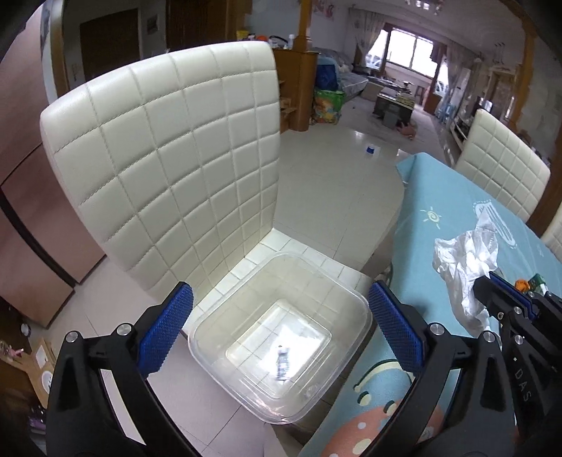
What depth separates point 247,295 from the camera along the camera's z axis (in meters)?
0.403

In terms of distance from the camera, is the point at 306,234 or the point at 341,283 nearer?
the point at 341,283

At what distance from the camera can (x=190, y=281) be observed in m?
0.413

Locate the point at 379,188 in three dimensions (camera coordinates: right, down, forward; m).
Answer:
(0.787, -0.299, 1.596)

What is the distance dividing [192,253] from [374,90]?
182.87 inches

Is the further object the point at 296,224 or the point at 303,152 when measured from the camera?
the point at 303,152

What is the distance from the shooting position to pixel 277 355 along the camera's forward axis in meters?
0.402

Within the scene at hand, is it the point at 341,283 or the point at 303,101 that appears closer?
the point at 341,283

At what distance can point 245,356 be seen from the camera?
402 millimetres

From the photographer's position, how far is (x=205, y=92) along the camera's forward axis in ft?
0.837

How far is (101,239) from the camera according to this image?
7.97 inches

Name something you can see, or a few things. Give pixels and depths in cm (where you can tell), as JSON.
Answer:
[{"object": "chair seat", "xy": [278, 247]}, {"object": "clear bin", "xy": [218, 329]}, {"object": "silver blister pack", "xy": [282, 362], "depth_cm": 39.0}]

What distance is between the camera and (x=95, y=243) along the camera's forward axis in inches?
35.68

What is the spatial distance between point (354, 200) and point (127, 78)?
1.489 m

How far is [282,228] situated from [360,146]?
140.7 centimetres

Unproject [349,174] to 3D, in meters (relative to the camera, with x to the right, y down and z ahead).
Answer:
(0.562, -0.420, 1.680)

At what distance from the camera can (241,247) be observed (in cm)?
54.5

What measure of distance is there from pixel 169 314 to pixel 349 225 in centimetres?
132.6
